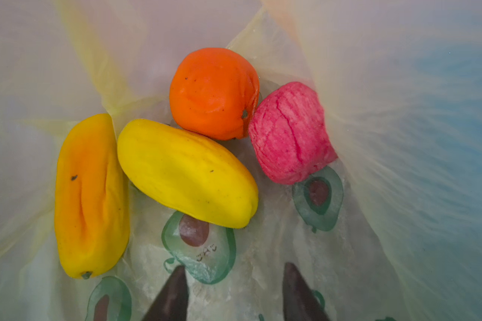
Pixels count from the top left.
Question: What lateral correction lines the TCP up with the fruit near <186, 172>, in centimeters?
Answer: left 3.0

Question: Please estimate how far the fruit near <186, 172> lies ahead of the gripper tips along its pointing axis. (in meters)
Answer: 0.087

